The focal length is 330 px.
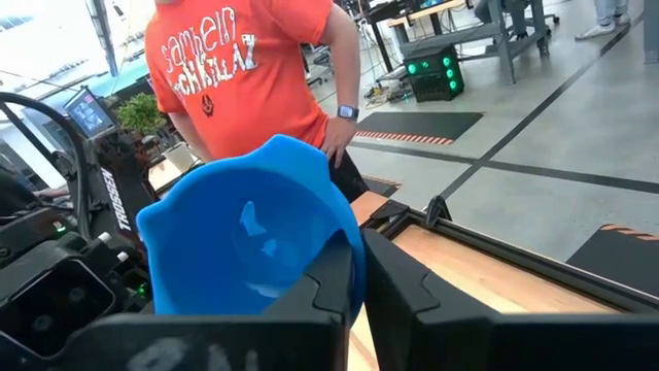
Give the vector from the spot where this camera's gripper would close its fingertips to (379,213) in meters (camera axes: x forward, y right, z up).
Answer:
(0.552, 0.090, -0.037)

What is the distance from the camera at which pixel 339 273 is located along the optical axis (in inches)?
2.87

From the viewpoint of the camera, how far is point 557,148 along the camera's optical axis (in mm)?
1798

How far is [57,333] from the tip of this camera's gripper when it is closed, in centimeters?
17.8

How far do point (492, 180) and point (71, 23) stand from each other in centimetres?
435.6

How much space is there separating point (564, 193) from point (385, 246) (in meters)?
1.781

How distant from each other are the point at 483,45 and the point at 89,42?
4283 mm

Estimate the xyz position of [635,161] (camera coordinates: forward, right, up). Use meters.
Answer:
(1.508, 1.407, 0.113)

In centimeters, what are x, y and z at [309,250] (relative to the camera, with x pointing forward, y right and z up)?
(12.3, -0.7, -2.4)

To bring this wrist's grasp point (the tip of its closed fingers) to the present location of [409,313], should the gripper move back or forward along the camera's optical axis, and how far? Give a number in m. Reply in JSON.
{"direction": "back", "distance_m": 0.044}

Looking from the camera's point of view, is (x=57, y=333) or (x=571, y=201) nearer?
(x=57, y=333)

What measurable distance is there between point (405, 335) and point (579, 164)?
1996mm

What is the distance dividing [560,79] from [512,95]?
33.1cm

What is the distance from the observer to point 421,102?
3.222 metres

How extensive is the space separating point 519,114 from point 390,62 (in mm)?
2008

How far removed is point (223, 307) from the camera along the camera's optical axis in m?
0.118

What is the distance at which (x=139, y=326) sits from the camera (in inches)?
1.33

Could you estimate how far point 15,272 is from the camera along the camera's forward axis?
0.587 feet

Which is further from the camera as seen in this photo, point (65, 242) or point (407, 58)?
point (407, 58)

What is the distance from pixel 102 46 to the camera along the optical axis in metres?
3.675

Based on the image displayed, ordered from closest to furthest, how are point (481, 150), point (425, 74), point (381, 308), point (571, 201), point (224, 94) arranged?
point (381, 308)
point (224, 94)
point (571, 201)
point (481, 150)
point (425, 74)

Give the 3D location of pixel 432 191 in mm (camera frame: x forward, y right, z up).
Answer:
(1947, 609, -30)

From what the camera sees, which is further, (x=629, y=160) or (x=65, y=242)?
(x=629, y=160)

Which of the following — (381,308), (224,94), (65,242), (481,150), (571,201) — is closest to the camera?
(381,308)

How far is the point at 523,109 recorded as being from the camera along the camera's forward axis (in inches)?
90.41

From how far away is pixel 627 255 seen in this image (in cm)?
114.8

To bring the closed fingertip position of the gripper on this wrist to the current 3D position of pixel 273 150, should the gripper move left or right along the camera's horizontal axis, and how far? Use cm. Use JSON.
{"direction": "left", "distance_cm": 2.8}
